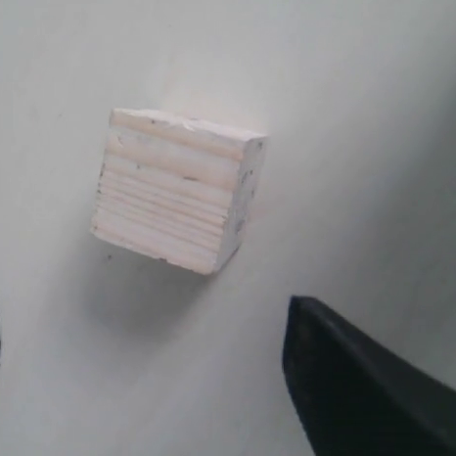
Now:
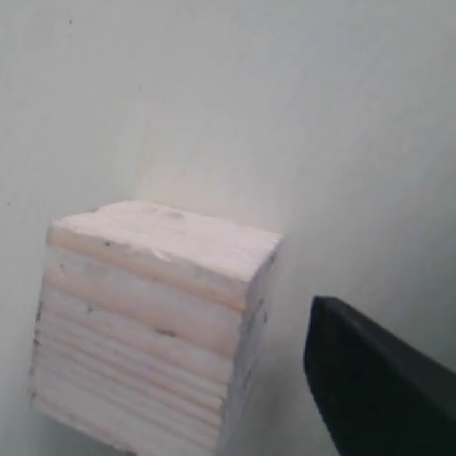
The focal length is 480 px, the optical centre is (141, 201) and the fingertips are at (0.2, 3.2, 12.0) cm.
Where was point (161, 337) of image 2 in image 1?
[186, 181]
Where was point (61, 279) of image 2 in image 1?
[119, 148]
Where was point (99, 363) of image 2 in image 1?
[143, 202]
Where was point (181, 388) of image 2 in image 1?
[198, 213]
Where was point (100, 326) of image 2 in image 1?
[144, 177]
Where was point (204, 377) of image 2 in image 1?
[213, 205]
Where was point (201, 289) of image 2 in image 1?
[214, 148]
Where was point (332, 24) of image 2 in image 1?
out of view
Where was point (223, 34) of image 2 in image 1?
out of view
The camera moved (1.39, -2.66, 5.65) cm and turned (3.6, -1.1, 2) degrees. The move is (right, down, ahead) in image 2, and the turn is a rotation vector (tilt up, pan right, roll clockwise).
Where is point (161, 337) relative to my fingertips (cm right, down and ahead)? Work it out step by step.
Match in image 1: (186, 181)
Lens distortion: small
Corrected for the turn = (186, 181) rotated by (-3.6, 1.1, -2) degrees = (195, 209)
Parallax in y = 209 - 337 = -128 px
Pixels from centre = 209 - 201 = 8 px
Depth = (focal length · move down - pixels from centre · move ahead) / parallax = (480 · (-2.66) - 8 · 5.65) / (-128) = (-1276.8 - 45.2) / (-128) = -1322 / (-128) = 10.3 cm
Right of the camera = (x - centre x) · depth / focal length = (161 - 141) · 10.3 / 480 = 0.4 cm
Down from the camera = (y - centre y) · depth / focal length = (337 - 201) · 10.3 / 480 = 2.9 cm
From the fingertips = (right, down, depth) - fingertips = (0.4, 2.9, 10.3) - (0.2, 3.2, 12.0) = (0.2, -0.3, -1.7) cm
Is that point where the fingertips would close? yes
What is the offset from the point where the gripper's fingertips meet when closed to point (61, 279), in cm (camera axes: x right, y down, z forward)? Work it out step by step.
Match in image 1: (119, 148)
Lens distortion: small
Corrected for the turn = (119, 148) rotated by (-3.6, 1.1, -2) degrees = (127, 179)
Parallax in y = 179 - 279 = -100 px
Pixels from centre = 179 - 201 = -22 px
Depth = (focal length · move down - pixels from centre · move ahead) / parallax = (480 · (-2.66) - (-22) · 5.65) / (-100) = (-1276.8 - (-124.3)) / (-100) = -1152.5 / (-100) = 11.5 cm
Right of the camera = (x - centre x) · depth / focal length = (61 - 141) · 11.5 / 480 = -1.9 cm
Down from the camera = (y - centre y) · depth / focal length = (279 - 201) · 11.5 / 480 = 1.9 cm
From the fingertips = (right, down, depth) - fingertips = (-1.9, 1.9, 11.5) - (0.2, 3.2, 12.0) = (-2.1, -1.3, -0.5) cm
Is that point where the fingertips would close? maybe
